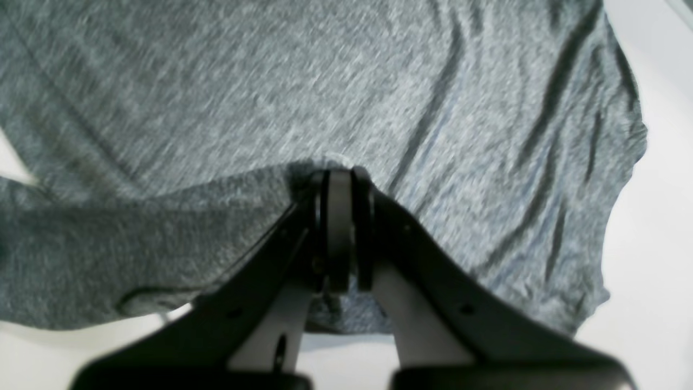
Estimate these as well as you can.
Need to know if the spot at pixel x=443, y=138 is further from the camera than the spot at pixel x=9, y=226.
yes
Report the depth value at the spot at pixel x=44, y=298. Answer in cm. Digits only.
14.1
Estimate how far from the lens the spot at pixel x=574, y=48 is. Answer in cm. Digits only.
27.9
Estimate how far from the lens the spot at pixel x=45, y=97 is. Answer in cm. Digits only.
17.2
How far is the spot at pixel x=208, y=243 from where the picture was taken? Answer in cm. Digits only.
15.8
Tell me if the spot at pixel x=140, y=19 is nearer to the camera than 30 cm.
yes
